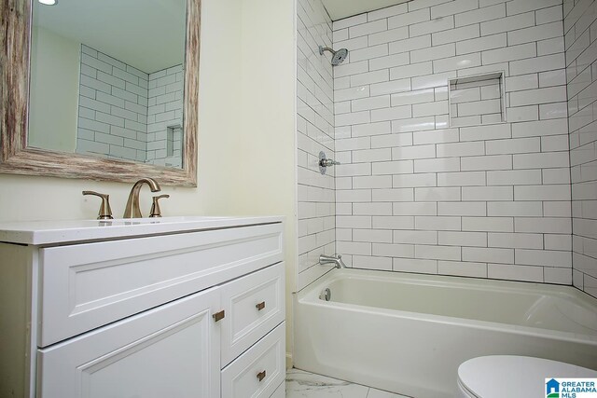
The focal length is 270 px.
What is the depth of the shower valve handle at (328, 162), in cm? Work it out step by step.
Edge pixels: (318, 163), (340, 163)
Real size ~ 16.2 cm
Size in pixels = 340 - 318 = 22 px
Depth = focal length * real size / size in pixels = 270 * 16.2 / 22 = 198.8 cm
